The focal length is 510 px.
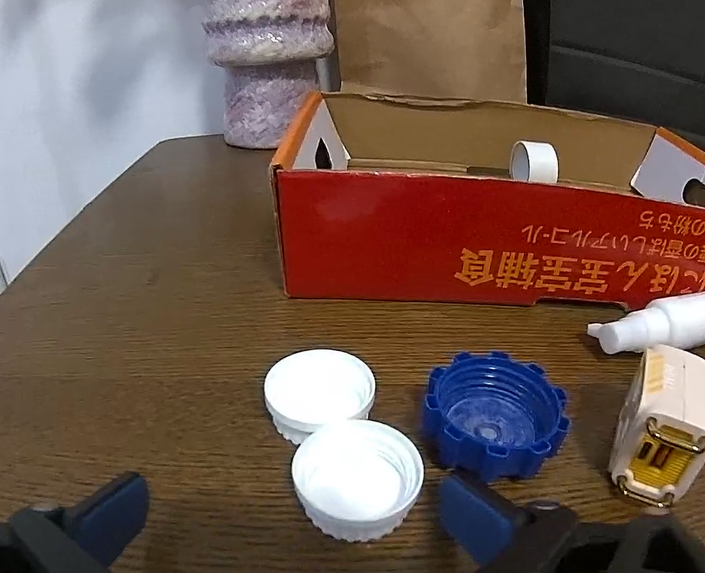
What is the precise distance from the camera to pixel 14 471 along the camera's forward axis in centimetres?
16.1

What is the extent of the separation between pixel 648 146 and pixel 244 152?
0.409 metres

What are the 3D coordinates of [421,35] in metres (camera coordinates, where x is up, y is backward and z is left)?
(0.269, -0.496, -0.079)

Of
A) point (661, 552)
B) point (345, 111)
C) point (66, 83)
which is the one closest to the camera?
point (661, 552)

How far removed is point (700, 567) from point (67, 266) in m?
0.358

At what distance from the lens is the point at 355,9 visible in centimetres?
50.0

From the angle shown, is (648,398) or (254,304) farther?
(254,304)

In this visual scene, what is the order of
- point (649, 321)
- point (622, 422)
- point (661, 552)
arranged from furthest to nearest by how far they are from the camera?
1. point (649, 321)
2. point (622, 422)
3. point (661, 552)

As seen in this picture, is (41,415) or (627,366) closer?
(41,415)

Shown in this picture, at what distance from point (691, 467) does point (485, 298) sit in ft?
0.460

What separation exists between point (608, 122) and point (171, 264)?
39.8cm

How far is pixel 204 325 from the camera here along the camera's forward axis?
24.8 centimetres

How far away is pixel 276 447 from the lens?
0.593ft

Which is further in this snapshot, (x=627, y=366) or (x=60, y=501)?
(x=627, y=366)

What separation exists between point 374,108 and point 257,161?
12.8cm

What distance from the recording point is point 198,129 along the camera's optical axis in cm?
61.6

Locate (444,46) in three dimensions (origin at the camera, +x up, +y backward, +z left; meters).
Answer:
(0.257, -0.496, -0.102)

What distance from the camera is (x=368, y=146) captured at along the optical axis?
0.447 meters

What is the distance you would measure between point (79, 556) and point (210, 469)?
10.7 centimetres

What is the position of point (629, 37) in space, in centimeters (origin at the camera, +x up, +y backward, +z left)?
(27.4, -44.0, -30.1)

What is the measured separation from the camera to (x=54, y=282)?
0.290 metres

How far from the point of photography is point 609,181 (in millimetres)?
448

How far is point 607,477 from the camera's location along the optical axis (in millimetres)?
166
